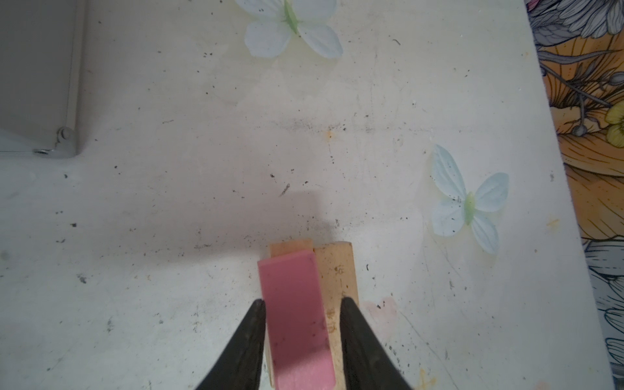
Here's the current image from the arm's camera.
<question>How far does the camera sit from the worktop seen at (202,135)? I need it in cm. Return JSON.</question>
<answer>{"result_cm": 16.1}</answer>
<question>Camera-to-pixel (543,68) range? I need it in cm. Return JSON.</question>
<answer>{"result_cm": 34.2}</answer>
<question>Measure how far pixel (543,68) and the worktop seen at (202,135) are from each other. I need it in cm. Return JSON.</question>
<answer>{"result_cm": 50.3}</answer>
